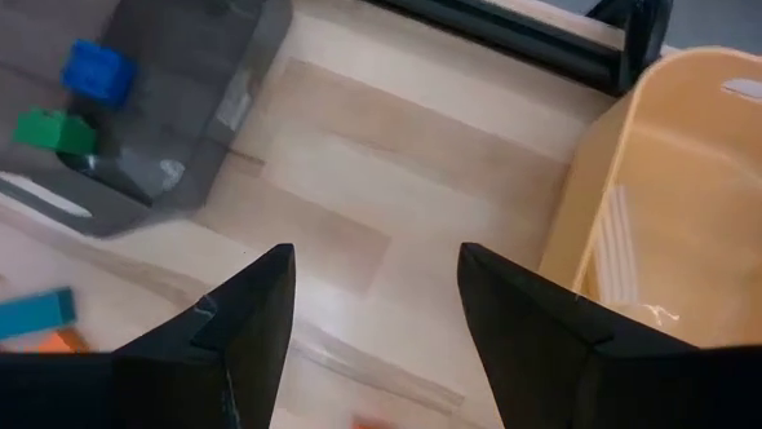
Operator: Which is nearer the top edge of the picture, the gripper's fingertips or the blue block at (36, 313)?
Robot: the gripper's fingertips
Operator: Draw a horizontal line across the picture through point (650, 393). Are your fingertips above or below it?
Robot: above
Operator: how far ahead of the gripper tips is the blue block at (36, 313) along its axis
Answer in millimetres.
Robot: 135 mm
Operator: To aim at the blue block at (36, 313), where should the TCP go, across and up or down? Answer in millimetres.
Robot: 218 mm left, 115 mm down
